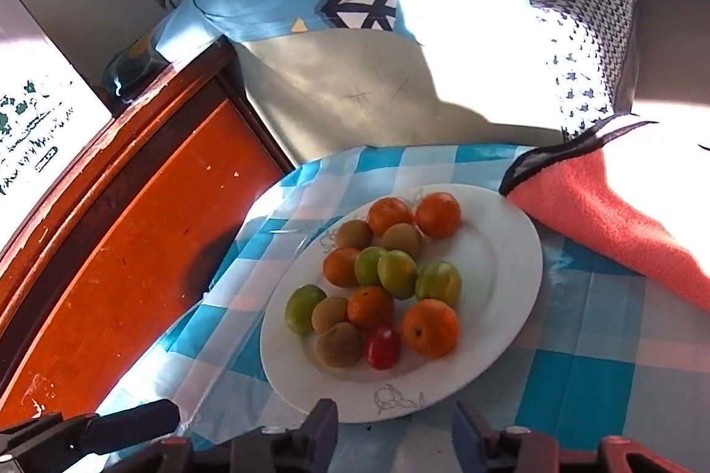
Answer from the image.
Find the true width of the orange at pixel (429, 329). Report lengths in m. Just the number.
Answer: 0.031
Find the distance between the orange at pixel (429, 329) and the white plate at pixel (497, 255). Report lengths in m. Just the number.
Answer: 0.077
